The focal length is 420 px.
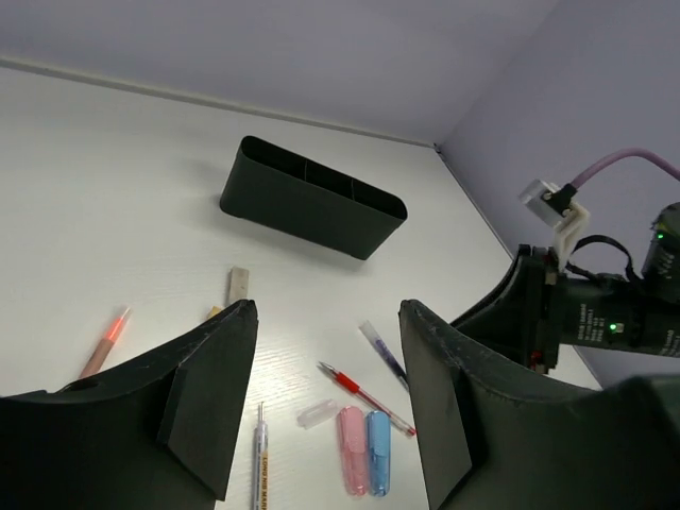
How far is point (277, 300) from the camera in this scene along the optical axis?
0.503 metres

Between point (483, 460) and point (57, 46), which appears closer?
point (483, 460)

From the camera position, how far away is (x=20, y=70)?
522mm

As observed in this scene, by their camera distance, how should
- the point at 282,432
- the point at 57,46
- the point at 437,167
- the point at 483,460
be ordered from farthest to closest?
the point at 437,167
the point at 57,46
the point at 282,432
the point at 483,460

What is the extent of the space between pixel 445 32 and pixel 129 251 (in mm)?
681

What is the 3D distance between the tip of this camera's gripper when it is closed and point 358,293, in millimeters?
431

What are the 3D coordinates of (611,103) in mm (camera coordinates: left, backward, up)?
(-495, -759, 291)

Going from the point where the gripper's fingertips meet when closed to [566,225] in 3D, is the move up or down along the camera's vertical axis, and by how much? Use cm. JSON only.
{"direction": "up", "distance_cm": 4.3}

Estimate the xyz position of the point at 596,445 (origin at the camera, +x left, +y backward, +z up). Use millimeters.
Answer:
(-24, -39, -18)

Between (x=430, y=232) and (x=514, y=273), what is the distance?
0.446 metres

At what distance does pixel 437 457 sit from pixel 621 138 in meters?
0.858

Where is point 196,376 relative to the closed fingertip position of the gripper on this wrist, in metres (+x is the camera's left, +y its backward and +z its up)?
(0.026, 0.060, -0.009)

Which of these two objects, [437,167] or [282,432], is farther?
[437,167]

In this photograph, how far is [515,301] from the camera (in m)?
0.322

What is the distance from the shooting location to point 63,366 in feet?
1.140

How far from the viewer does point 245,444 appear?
384 millimetres

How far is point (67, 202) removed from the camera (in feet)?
1.441

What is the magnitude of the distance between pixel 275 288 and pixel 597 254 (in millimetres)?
636

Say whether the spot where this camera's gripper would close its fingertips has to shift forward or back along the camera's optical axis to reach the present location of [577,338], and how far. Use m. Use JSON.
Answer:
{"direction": "forward", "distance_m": 0.168}

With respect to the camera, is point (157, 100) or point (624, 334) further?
point (157, 100)

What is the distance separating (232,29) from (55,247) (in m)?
0.412

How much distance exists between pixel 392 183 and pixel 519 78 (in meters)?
0.387

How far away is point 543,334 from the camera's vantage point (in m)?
0.317

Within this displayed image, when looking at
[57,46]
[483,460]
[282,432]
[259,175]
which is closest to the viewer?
[483,460]

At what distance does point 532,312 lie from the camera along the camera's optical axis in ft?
1.030

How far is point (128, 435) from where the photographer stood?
63mm

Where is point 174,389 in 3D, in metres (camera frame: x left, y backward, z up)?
(0.032, -0.079, -0.025)
